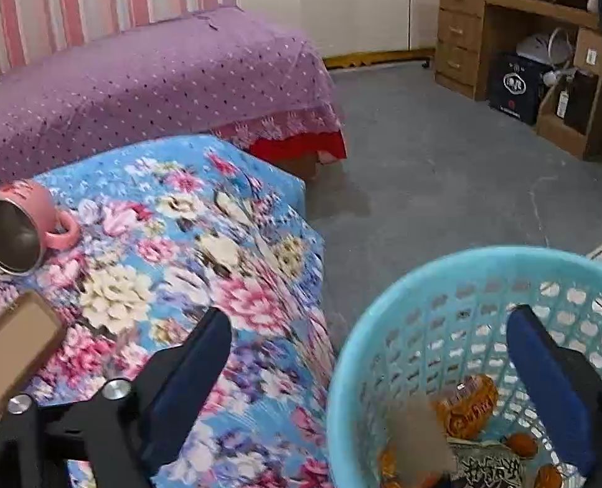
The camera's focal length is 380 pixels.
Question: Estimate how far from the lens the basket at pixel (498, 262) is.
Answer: 25.0 cm.

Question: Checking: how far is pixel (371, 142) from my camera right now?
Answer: 150.4 cm.

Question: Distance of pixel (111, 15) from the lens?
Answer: 217.9 cm.

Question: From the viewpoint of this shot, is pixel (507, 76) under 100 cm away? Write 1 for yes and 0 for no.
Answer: 0

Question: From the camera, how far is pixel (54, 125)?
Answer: 81.6 cm.

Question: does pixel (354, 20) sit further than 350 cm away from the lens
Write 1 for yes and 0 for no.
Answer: 0

